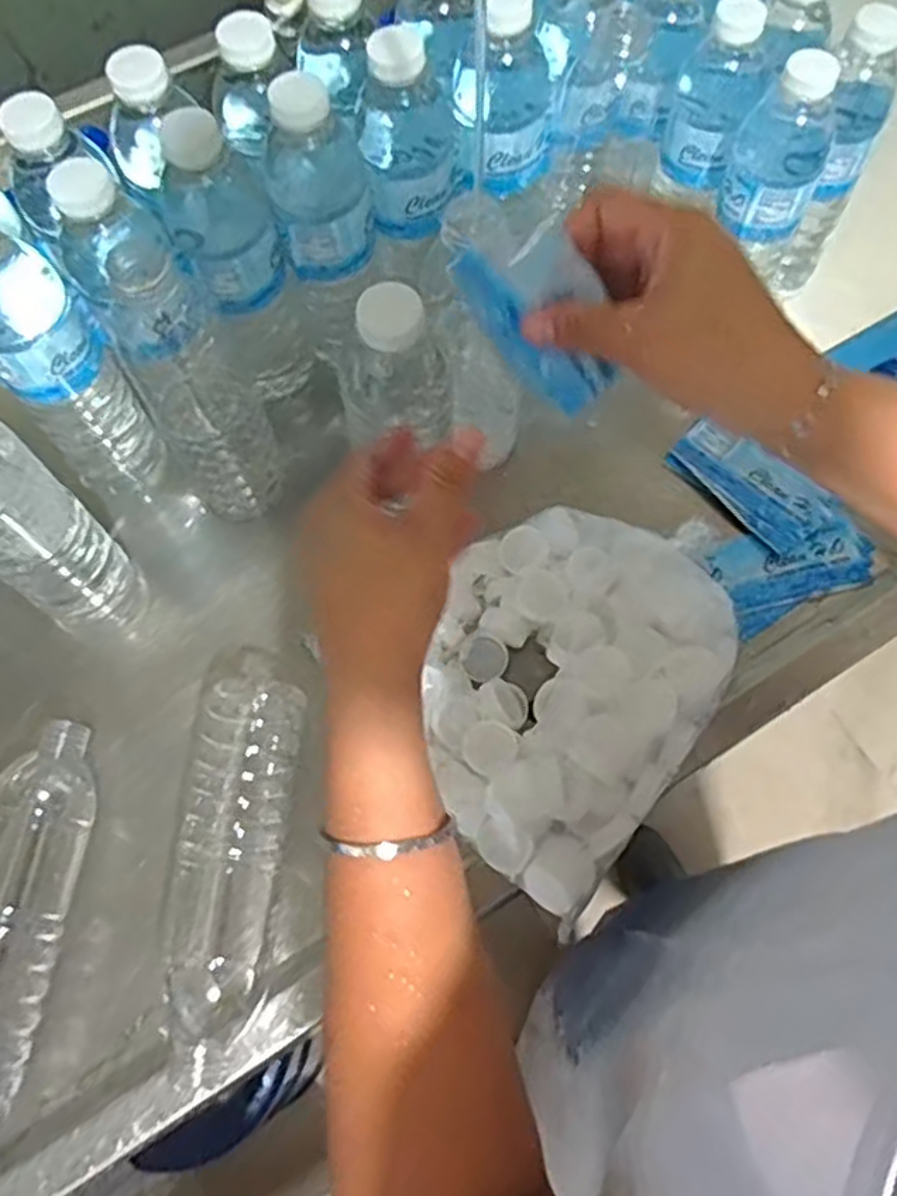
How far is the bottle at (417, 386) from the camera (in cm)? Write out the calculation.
Endpoints: (366, 288), (505, 460)
Real size ≈ 12.5 cm
Size in pixels = √((505 − 366)² + (460 − 288)²) = 221 px
Focal length ≈ 820 px
Distance from the camera = focal length × real size / size in pixels = 820 × 12.5 / 221 = 46.4 cm
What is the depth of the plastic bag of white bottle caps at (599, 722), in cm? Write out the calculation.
Endpoints: (673, 537), (467, 844)
Real size ≈ 22.0 cm
Size in pixels = √((673 − 467)² + (844 − 537)²) = 370 px
Distance from the camera = focal length × real size / size in pixels = 820 × 22.0 / 370 = 48.8 cm
